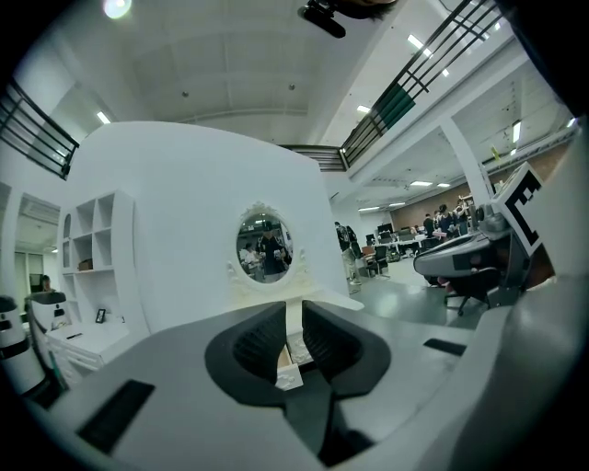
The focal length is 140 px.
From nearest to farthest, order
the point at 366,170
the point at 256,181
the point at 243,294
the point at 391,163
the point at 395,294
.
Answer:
the point at 243,294, the point at 256,181, the point at 395,294, the point at 391,163, the point at 366,170

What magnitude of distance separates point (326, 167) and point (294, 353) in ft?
13.829

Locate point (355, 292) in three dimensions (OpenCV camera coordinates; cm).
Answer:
(141.1, 133.9, 288.6)

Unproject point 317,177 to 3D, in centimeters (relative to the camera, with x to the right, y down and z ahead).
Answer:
(25.7, -60.1, 140.7)

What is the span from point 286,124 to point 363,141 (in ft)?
11.717

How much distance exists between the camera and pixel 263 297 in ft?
3.429

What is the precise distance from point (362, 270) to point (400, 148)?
3.396m

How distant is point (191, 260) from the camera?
0.997 metres

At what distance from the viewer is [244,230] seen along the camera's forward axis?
1.132 m

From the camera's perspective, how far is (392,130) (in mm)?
2169

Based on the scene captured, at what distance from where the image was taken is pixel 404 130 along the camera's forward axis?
6.351 ft

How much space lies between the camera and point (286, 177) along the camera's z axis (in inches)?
51.51

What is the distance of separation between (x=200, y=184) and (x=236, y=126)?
5440 mm

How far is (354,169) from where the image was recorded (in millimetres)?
3544

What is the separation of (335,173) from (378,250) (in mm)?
2717

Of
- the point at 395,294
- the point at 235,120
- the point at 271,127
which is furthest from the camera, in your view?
the point at 271,127

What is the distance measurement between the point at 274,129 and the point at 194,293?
661.1 cm

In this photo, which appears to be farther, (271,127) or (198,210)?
(271,127)

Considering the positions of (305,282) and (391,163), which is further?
(391,163)

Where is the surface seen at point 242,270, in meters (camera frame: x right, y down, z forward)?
(-0.410, 0.300, 1.058)

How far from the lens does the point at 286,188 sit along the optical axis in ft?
4.222

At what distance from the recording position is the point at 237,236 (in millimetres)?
1108
